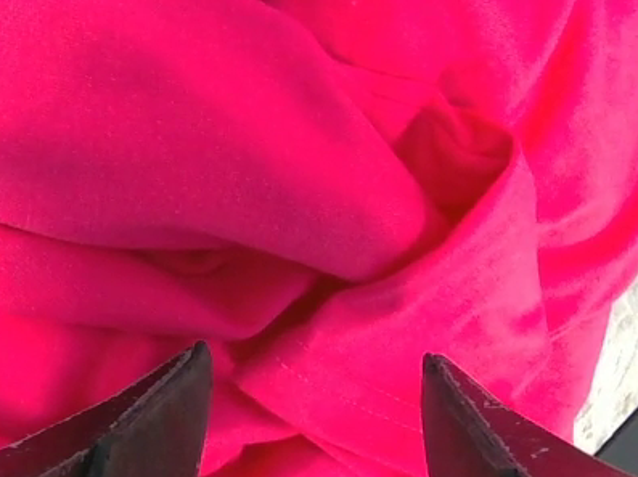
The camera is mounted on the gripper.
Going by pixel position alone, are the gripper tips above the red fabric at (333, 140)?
no
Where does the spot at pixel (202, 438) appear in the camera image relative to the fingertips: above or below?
below
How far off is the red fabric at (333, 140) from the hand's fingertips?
52 mm
